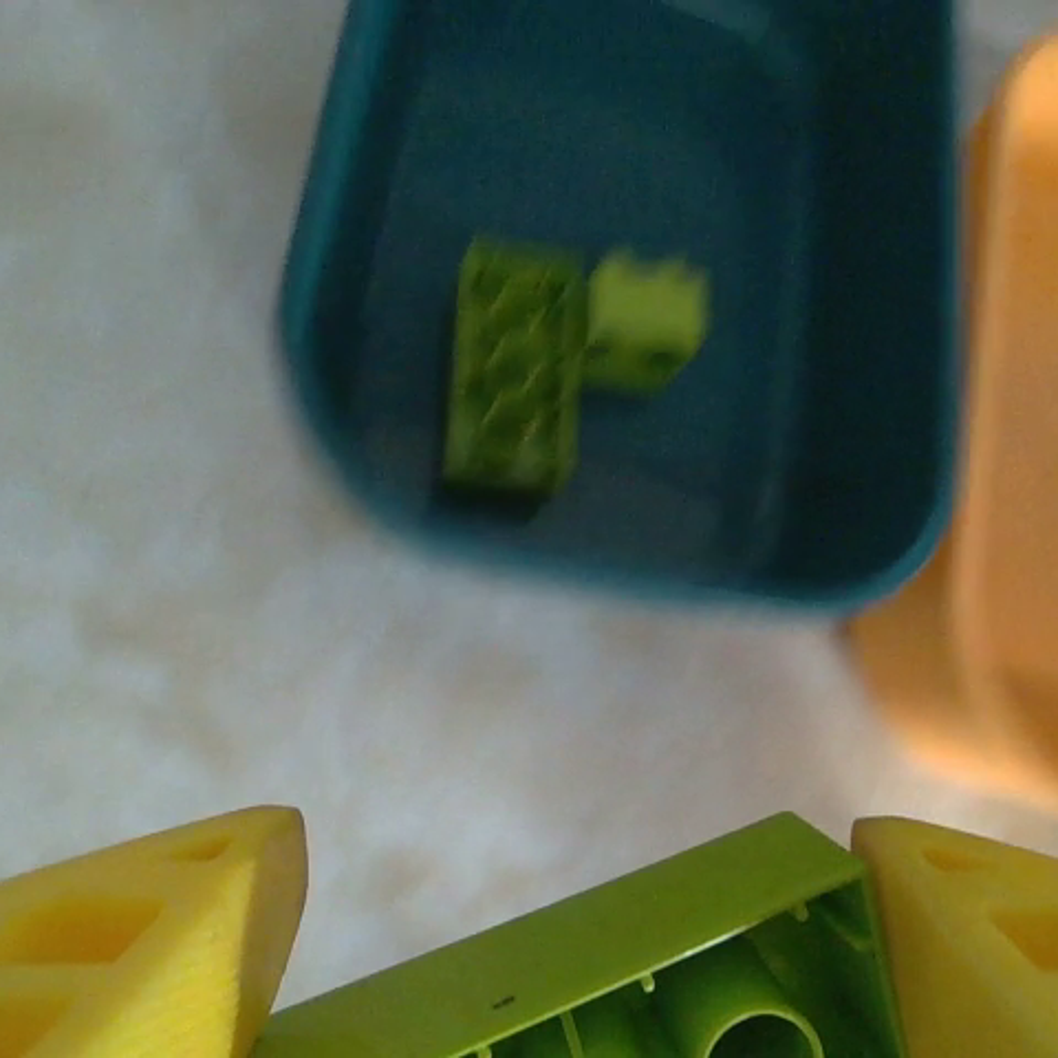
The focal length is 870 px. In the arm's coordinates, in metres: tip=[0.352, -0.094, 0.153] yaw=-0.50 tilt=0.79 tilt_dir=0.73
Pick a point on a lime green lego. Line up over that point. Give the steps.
Lime green lego: pixel (605, 981)
Spot straight below the gripper: (574, 852)
Error right in the image ≈ -0.004 m
Error up in the image ≈ -0.010 m
Image right, in the arm's axes = (cos(yaw), sin(yaw)) = (cos(-0.50), sin(-0.50)) = (0.878, -0.479)
Image up, in the arm's axes = (-sin(yaw), cos(yaw)) = (0.479, 0.878)
Move = error right × image right + error up × image up = -0.004 × (0.878, -0.479) + (-0.010) × (0.479, 0.878) = (-0.008, -0.007) m
Goal = tip + move = (0.352, -0.094) + (-0.008, -0.007) = (0.344, -0.101) m
Length of the move = √((-0.008)² + (-0.007)²) = 0.011 m
Lined up already (within 0.02 m)? 0.011 < 0.02, so yes
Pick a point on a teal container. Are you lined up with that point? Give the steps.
Teal container: pixel (847, 441)
Spot straight below the gripper: (574, 852)
Error right in the image ≈ 0.118 m
Error up in the image ≈ 0.102 m
Image right, in the arm's axes = (cos(yaw), sin(yaw)) = (cos(-0.50), sin(-0.50)) = (0.878, -0.479)
Image up, in the arm's axes = (-sin(yaw), cos(yaw)) = (0.479, 0.878)
Move = error right × image right + error up × image up = 0.118 × (0.878, -0.479) + 0.102 × (0.479, 0.878) = (0.152, 0.033) m
Goal = tip + move = (0.352, -0.094) + (0.152, 0.033) = (0.504, -0.061) m
Length of the move = √(0.152² + 0.033²) = 0.156 m
Lined up (within 0.02 m)? 0.156 ≥ 0.02, so no
